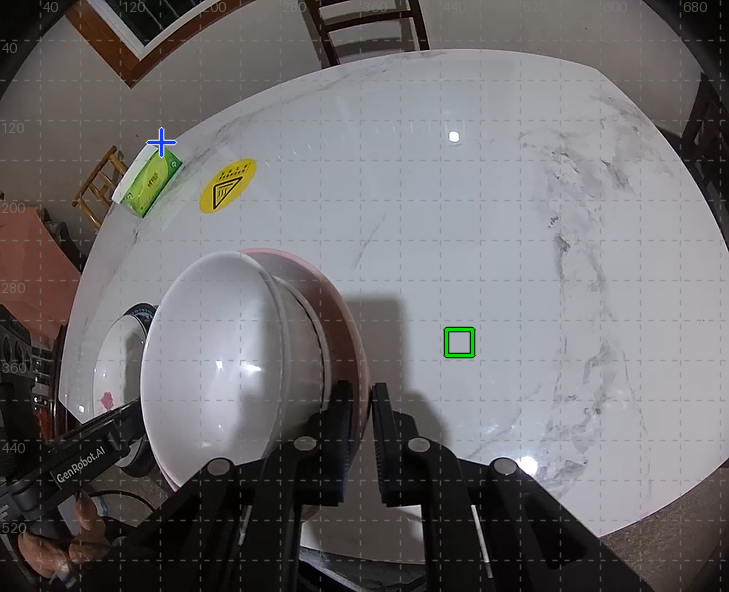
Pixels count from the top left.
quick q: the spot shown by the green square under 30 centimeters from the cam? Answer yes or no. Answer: yes
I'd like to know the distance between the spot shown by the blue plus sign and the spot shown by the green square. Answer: 139.3 centimeters
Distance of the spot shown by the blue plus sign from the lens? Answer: 82.8 centimeters
